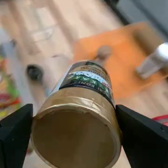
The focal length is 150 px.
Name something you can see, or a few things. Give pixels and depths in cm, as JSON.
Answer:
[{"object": "jar", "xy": [80, 118], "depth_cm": 8.9}]

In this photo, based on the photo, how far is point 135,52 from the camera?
53.3 centimetres

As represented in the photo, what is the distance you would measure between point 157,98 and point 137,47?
0.185 meters

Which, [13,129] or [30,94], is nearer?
[13,129]

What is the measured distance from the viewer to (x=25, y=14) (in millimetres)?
505

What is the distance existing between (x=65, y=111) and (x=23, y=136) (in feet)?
0.088

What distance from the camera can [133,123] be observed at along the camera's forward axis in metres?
0.086

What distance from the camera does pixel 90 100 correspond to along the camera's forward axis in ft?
0.300

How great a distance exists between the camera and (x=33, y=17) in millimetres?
507

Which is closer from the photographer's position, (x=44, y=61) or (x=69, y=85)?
(x=69, y=85)

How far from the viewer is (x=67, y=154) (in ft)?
0.328

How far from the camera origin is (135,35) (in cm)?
54.0

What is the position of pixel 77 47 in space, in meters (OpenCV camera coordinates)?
(-0.019, -0.104, 0.430)

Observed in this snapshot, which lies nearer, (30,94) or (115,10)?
(30,94)

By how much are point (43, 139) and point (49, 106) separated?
2.5cm

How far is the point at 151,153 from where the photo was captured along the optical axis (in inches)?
2.87

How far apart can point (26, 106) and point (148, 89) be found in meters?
0.444

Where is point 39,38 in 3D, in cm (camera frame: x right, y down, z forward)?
(-14.4, -14.7, 47.1)
